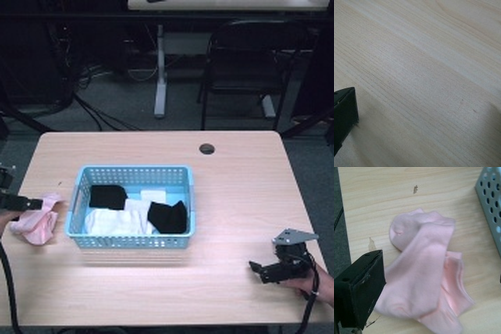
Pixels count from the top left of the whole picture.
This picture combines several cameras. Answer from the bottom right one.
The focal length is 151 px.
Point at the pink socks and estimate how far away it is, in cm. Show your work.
Pixel: (427, 271)
Edge pixels: (421, 322), (440, 215)
Span in pixels = sqrt((440 - 421)**2 + (322 - 215)**2) = 109 px
Real span ~ 15.0 cm
Depth = focal length * real span / span in pixels = 151 * 15.0 / 109 = 20.8 cm
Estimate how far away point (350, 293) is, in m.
0.06
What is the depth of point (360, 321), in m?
0.07
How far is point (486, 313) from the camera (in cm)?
19.9
